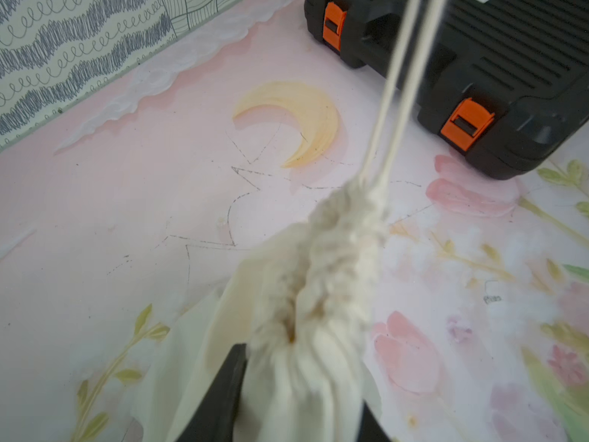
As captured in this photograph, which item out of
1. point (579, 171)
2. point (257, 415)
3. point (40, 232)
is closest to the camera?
point (257, 415)

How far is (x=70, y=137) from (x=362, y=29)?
436 mm

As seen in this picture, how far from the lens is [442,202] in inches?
12.01

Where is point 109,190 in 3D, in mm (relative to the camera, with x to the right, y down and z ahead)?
(-243, -38, 318)

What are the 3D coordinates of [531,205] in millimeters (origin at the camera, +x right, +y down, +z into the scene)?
(268, -17, 302)

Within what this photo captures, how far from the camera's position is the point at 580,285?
10.59 inches

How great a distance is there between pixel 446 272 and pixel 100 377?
360mm

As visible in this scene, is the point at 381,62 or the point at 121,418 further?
the point at 381,62

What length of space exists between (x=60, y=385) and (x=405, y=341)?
33.5 cm

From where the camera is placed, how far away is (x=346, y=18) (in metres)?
0.339

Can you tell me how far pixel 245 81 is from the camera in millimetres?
388

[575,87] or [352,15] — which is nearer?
[575,87]

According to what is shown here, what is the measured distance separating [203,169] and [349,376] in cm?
30.7

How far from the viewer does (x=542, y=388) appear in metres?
0.236

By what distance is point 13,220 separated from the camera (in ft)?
0.999

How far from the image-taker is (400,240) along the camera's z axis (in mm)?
288

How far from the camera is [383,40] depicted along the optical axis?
13.85 inches

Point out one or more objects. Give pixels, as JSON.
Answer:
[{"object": "bag", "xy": [309, 346]}]
